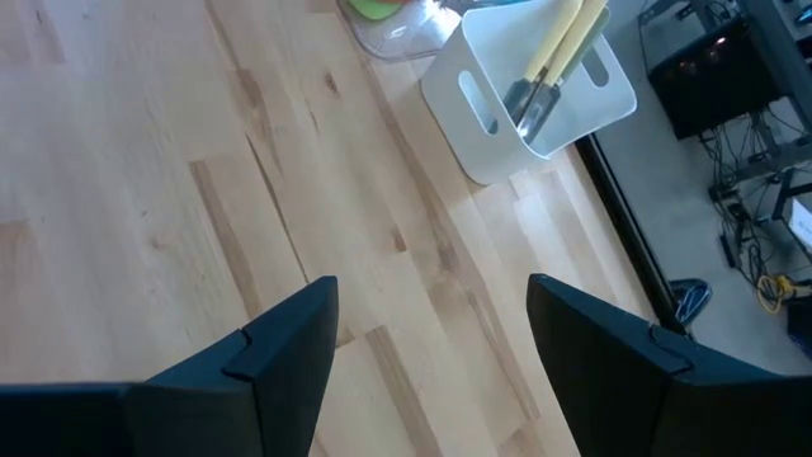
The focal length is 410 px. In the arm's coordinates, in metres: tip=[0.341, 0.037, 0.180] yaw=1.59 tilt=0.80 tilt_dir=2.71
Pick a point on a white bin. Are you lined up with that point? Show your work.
White bin: at (533, 88)
Where the gripper would land, going straight down: (299, 341)
Error right in the picture ≈ 0.196 m
Error up in the picture ≈ 0.240 m
Picture right, in the arm's axes = (cos(yaw), sin(yaw)) = (cos(1.59), sin(1.59)) = (-0.019, 1.000)
Picture up, in the arm's axes = (-sin(yaw), cos(yaw)) = (-1.000, -0.019)
Move = error right * picture right + error up * picture up = 0.196 * (-0.019, 1.000) + 0.240 * (-1.000, -0.019) = (-0.244, 0.191) m
Goal = tip + move = (0.341, 0.037) + (-0.244, 0.191) = (0.097, 0.228) m
Distance to move = sqrt((-0.244)^2 + 0.191^2) = 0.310 m
Lined up (within 0.02 m)? 0.310 >= 0.02, so no
